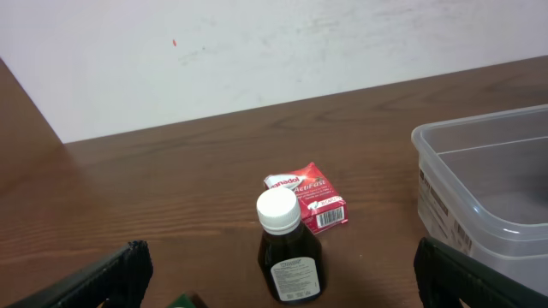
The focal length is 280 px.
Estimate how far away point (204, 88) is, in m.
0.595
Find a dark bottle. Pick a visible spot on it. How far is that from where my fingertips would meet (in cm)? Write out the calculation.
Where the fingertips would meet: at (273, 253), depth: about 9.5 cm
Dark bottle: at (289, 251), depth: about 20.6 cm
Ahead = object depth - fingertip depth = 20.6 - 9.5 = 11.1 cm
Right of the fingertips: about 1.1 cm
Down from the fingertips: about 3.8 cm
Distance = sqrt(ahead^2 + right^2 + down^2) = sqrt(11.1^2 + 1.1^2 + 3.8^2) = 11.8 cm
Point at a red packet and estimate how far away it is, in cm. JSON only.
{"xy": [324, 212], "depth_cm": 29.2}
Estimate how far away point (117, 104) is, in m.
0.617
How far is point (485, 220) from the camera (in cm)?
16.9
